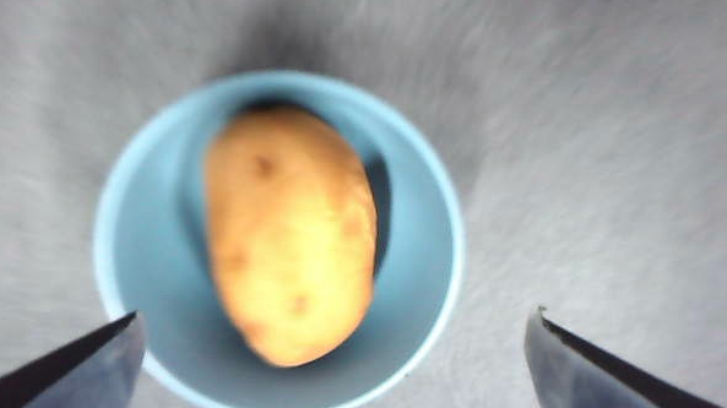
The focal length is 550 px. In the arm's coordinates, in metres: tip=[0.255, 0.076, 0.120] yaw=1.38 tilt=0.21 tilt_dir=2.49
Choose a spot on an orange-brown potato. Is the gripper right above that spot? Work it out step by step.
Orange-brown potato: at (291, 235)
Where the gripper would land: (328, 268)
Gap right in the picture ~ -0.012 m
Gap up in the picture ~ 0.012 m
Picture right, in the arm's axes = (cos(yaw), sin(yaw)) = (cos(1.38), sin(1.38)) = (0.190, 0.982)
Picture up, in the arm's axes = (-sin(yaw), cos(yaw)) = (-0.982, 0.190)
Move = gap right * picture right + gap up * picture up = -0.012 * (0.190, 0.982) + 0.012 * (-0.982, 0.190) = (-0.014, -0.010) m
New position = tip + move = (0.255, 0.076) + (-0.014, -0.010) = (0.241, 0.066) m
Length of the move = sqrt((-0.014)**2 + (-0.010)**2) = 0.017 m
Lined up (within 0.02 m)? 0.017 < 0.02, so yes
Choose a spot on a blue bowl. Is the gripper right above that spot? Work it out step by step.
Blue bowl: at (421, 294)
Where the gripper would land: (328, 268)
Gap right in the picture ~ 0.036 m
Gap up in the picture ~ -0.014 m
Picture right, in the arm's axes = (cos(yaw), sin(yaw)) = (cos(1.38), sin(1.38)) = (0.190, 0.982)
Picture up, in the arm's axes = (-sin(yaw), cos(yaw)) = (-0.982, 0.190)
Move = gap right * picture right + gap up * picture up = 0.036 * (0.190, 0.982) + (-0.014) * (-0.982, 0.190) = (0.021, 0.033) m
New position = tip + move = (0.255, 0.076) + (0.021, 0.033) = (0.276, 0.109) m
Length of the move = sqrt(0.021**2 + 0.033**2) = 0.039 m
Lined up (within 0.02 m)? 0.039 >= 0.02, so no
